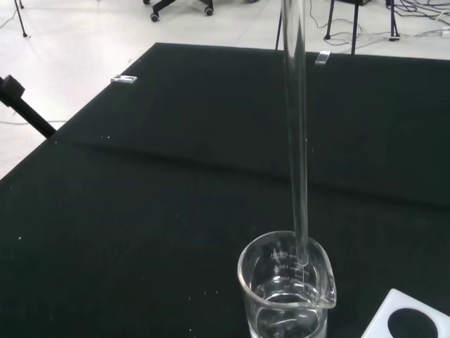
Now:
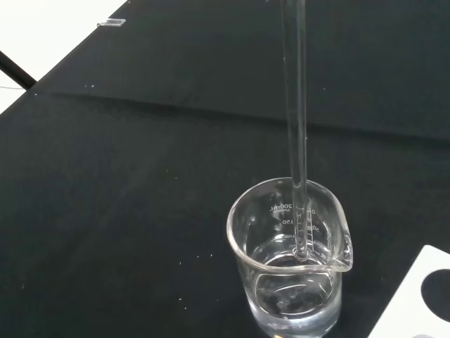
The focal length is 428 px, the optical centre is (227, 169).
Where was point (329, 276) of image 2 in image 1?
[317, 312]
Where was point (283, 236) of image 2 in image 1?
[279, 278]
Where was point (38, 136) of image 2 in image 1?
[59, 181]
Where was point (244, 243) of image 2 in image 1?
[250, 282]
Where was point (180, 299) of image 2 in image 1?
[190, 330]
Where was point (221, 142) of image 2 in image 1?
[224, 193]
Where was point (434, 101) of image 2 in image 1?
[404, 166]
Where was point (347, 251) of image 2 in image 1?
[332, 291]
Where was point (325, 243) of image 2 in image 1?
[314, 285]
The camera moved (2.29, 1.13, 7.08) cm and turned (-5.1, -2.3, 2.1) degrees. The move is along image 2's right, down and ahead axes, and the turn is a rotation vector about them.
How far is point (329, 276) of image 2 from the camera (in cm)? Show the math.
Same point in image 1: (317, 312)
Lens distortion: small
With the camera's turn undone = (317, 312) rotated by (5.1, 2.3, -2.1) degrees = (337, 268)
Parallax in x = 337 - 329 = 8 px, too small to triangulate
Depth by eye ≈ 26.3 cm
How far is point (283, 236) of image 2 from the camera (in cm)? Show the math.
Same point in image 1: (279, 278)
Lens distortion: small
With the camera's turn undone = (279, 278) rotated by (5.1, 2.3, -2.1) degrees = (299, 236)
Parallax in x = 299 - 283 = 16 px
Pixels from centre = 299 - 227 = 72 px
Depth = (focal length × move right - pixels from centre × move ahead) / parallax = (428 × 2.29 - 72 × 7.08) / 16 = (980.12 - 509.76) / 16 = 470.36 / 16 = 29.4 cm
